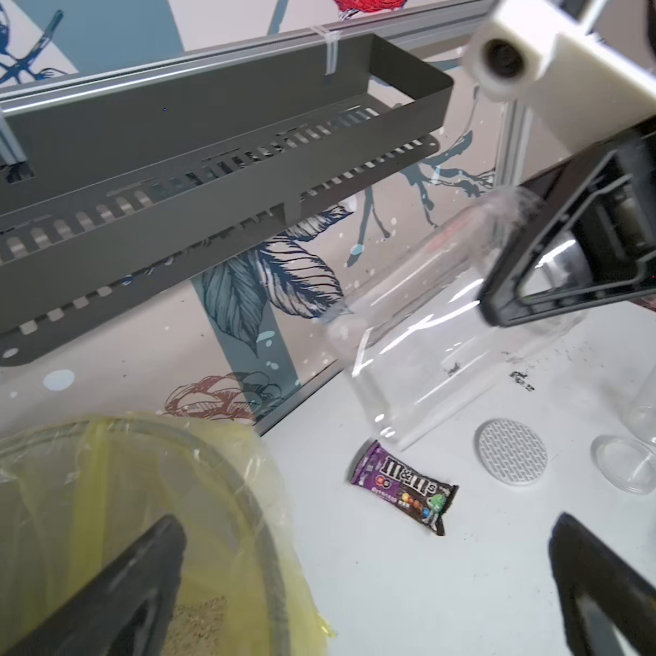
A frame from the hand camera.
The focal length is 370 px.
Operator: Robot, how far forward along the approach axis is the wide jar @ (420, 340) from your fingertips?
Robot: 8.1 cm.
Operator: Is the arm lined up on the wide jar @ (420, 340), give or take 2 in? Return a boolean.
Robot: True
